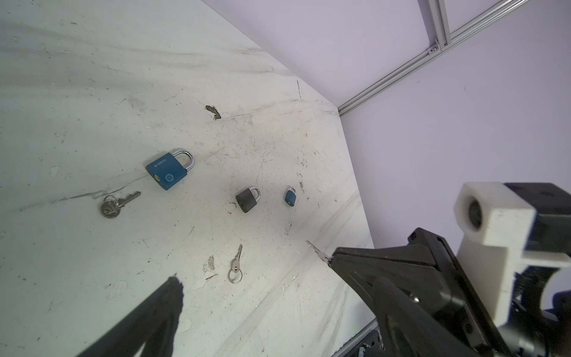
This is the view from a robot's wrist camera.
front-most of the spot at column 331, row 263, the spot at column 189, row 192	spot at column 331, row 263
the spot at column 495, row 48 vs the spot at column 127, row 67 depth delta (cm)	29.8
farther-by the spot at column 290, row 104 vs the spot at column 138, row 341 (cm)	52.3
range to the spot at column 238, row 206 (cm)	34.6
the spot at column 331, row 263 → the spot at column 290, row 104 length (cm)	49.0
